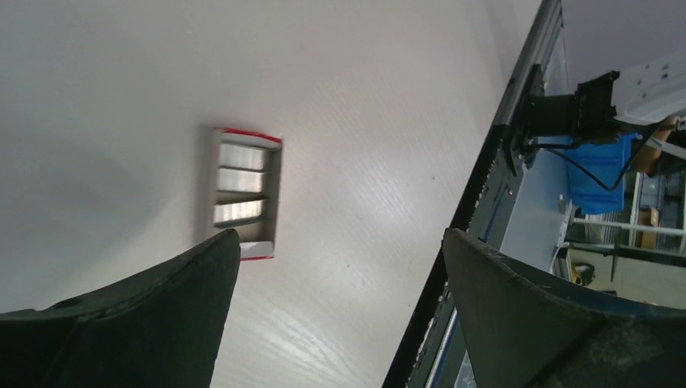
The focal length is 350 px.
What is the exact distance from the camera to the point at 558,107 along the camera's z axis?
1.659ft

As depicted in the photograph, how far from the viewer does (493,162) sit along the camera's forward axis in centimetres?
47.1

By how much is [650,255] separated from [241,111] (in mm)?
4390

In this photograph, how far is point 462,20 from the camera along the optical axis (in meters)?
0.374

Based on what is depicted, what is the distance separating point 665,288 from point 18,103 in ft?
14.472

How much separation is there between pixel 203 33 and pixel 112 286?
0.130 metres

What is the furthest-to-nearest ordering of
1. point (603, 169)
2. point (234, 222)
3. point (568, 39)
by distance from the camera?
point (603, 169), point (568, 39), point (234, 222)

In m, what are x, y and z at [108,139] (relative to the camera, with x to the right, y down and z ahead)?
(-0.098, -0.024, 0.142)

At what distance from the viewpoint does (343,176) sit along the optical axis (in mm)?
252

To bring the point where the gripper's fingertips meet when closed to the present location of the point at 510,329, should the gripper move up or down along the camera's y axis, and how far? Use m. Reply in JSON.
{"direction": "down", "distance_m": 0.017}

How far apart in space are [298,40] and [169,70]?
8.4 cm

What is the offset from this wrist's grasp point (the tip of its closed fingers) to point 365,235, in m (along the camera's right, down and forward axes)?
(0.017, 0.013, 0.128)

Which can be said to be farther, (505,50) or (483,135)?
(505,50)

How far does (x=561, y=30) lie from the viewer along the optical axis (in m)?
0.689

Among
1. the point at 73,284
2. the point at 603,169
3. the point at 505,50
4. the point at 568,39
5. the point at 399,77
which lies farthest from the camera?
the point at 603,169

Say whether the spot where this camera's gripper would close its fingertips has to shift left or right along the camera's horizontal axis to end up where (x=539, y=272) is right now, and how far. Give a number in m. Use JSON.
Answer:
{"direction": "right", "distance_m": 0.056}

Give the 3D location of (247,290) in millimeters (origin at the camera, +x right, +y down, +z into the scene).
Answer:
(-56, 54, 200)

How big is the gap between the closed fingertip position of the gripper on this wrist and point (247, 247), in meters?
0.066

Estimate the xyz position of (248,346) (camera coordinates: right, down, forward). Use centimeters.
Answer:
(-5.7, 8.8, 20.4)

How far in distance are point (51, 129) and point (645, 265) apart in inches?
174.99

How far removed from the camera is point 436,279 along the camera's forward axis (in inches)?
15.06

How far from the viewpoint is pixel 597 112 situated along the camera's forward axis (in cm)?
45.8

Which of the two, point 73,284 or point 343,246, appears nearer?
point 73,284

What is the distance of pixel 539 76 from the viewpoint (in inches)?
22.65

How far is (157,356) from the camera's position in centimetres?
8.4

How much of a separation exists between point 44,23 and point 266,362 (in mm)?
197
